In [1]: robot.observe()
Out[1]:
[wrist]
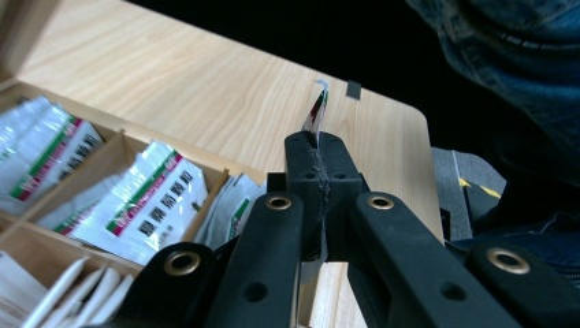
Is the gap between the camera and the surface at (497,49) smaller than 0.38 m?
yes
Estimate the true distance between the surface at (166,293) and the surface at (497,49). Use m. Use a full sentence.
As the crow flies, the surface at (166,293) to the surface at (497,49) is 0.249 m.
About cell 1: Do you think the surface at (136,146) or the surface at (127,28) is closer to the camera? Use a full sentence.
For the surface at (136,146) versus the surface at (127,28), closer to the camera is the surface at (136,146).
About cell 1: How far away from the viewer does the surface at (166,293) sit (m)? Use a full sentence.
The surface at (166,293) sits 0.053 m from the camera.
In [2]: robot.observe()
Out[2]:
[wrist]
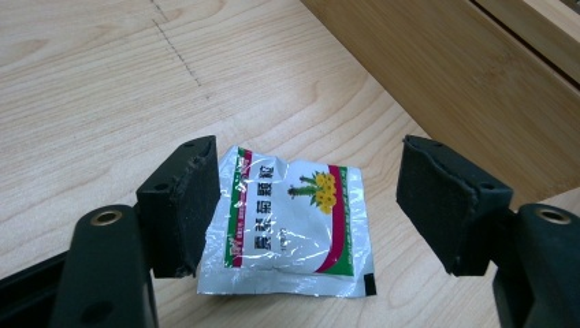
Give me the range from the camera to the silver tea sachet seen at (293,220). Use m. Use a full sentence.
The image puts the silver tea sachet seen at (293,220) at a depth of 0.141 m.
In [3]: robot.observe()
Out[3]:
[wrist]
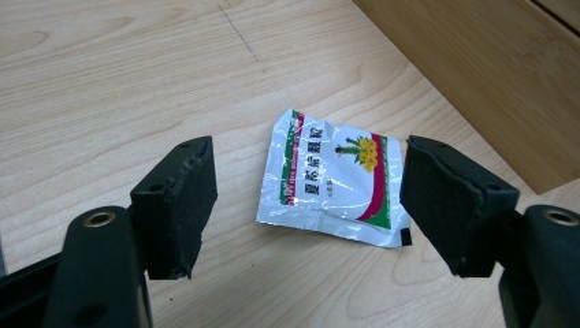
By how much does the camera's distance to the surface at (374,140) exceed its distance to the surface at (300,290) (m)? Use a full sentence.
The depth gap between the surface at (300,290) and the farther surface at (374,140) is 0.036 m.
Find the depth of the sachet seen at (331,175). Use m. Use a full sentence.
From the lens, the sachet seen at (331,175) is about 0.157 m away.
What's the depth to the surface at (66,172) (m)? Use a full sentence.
The image puts the surface at (66,172) at a depth of 0.143 m.
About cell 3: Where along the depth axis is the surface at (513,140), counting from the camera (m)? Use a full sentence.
The surface at (513,140) has a depth from the camera of 0.189 m.
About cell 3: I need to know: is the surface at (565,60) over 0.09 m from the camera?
yes
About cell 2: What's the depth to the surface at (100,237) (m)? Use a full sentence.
Looking through the camera, the surface at (100,237) is about 0.063 m away.
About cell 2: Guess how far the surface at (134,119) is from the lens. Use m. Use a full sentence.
The surface at (134,119) is at a depth of 0.159 m.
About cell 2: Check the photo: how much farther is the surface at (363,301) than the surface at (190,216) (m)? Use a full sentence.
The front-to-back separation from the surface at (190,216) back to the surface at (363,301) is 0.063 m.
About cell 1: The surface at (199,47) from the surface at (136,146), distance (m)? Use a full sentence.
Measured point to point, the surface at (199,47) and the surface at (136,146) are 0.283 m apart.
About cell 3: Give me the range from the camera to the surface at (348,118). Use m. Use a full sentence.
The image puts the surface at (348,118) at a depth of 0.193 m.
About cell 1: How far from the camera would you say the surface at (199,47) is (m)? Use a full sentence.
The depth of the surface at (199,47) is 0.420 m.
